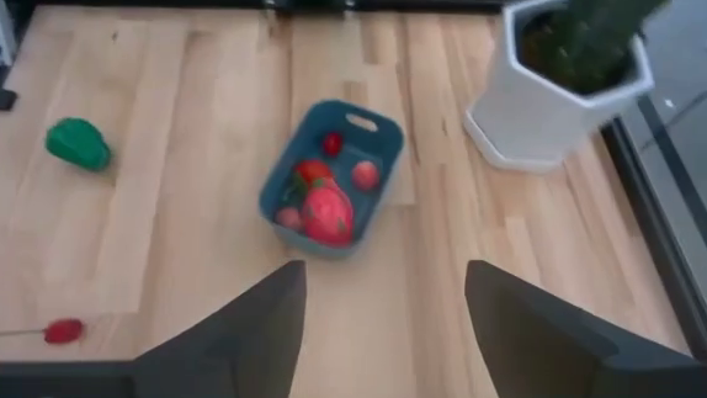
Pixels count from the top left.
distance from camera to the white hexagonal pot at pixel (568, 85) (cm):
36.8
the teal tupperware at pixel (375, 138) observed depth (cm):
43.7
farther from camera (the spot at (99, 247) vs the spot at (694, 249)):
spot at (694, 249)
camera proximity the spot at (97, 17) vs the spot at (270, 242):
spot at (270, 242)
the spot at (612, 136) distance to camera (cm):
48.6
